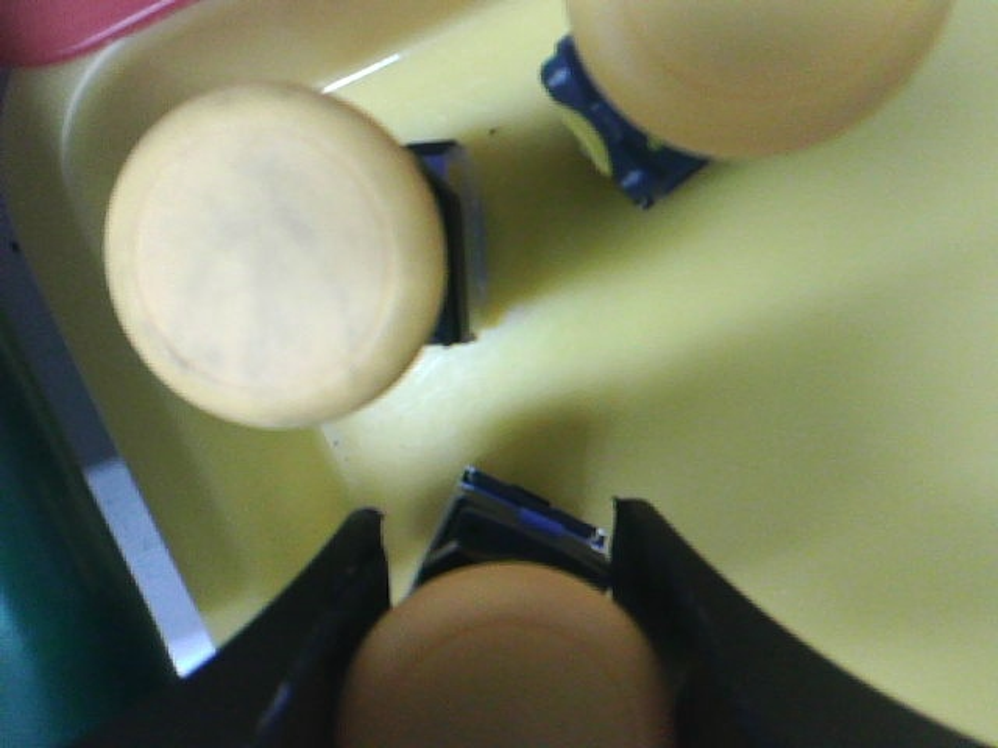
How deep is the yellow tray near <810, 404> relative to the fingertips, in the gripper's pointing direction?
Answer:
4.7 centimetres.
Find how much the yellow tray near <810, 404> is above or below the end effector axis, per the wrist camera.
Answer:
0.6 centimetres up.
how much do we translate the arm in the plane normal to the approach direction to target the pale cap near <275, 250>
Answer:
2.7 centimetres to the left, 5.2 centimetres up.
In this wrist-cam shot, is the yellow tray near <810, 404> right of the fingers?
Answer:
Yes.
